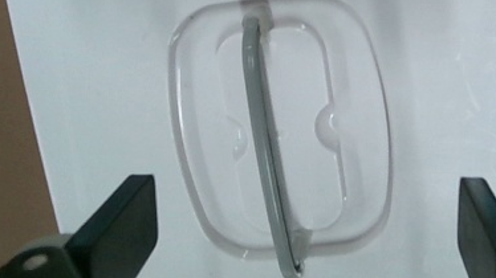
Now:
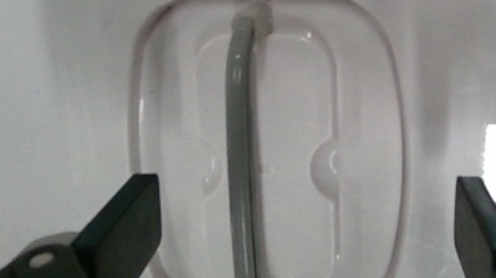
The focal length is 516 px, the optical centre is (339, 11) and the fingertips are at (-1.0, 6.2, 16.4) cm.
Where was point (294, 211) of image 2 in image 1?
[307, 164]
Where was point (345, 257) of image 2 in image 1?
[351, 196]
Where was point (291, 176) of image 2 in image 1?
[301, 137]
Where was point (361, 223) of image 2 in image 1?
[360, 168]
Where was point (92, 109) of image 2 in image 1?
[139, 104]
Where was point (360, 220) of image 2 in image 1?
[358, 166]
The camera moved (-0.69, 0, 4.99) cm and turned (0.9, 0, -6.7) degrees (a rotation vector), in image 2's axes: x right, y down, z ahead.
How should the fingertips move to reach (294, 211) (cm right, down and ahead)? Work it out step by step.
Same point in image 1: (307, 164)
Lens distortion: small
Corrected for the turn = (307, 164) rotated by (-0.9, 0, 6.7) degrees = (289, 168)
Disparity in y = 168 − 211 = -43 px
Pixels from centre = 168 − 11 = 157 px
Depth = (focal length × move down − pixels from centre × move ahead) / disparity = (516 × 0 − 157 × 4.99) / (-43) = (0 − 783.43) / (-43) = -783.43 / (-43) = 18.2 cm
Right of the camera = (x − centre x) × depth / focal length = (294 − 339) × 18.2 / 516 = -1.6 cm
Down from the camera = (y − centre y) × depth / focal length = (211 − 11) × 18.2 / 516 = 7.1 cm
From the fingertips = (right, down, depth) − fingertips = (-1.6, 7.1, 18.2) − (-1.0, 6.2, 16.4) = (-0.6, 0.9, 1.8) cm
Between the fingers? no
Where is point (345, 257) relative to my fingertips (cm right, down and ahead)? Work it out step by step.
Same point in image 1: (351, 196)
Lens distortion: small
Corrected for the turn = (351, 196) rotated by (-0.9, 0, 6.7) degrees = (329, 205)
Disparity in y = 205 − 257 = -52 px
Pixels from centre = 205 − 11 = 194 px
Depth = (focal length × move down − pixels from centre × move ahead) / disparity = (516 × 0 − 194 × 4.99) / (-52) = (0 − 968.06) / (-52) = -968.06 / (-52) = 18.6 cm
Right of the camera = (x − centre x) × depth / focal length = (345 − 339) × 18.6 / 516 = 0.2 cm
Down from the camera = (y − centre y) × depth / focal length = (257 − 11) × 18.6 / 516 = 8.9 cm
From the fingertips = (right, down, depth) − fingertips = (0.2, 8.9, 18.6) − (-1.0, 6.2, 16.4) = (1.2, 2.7, 2.2) cm
Between the fingers? no
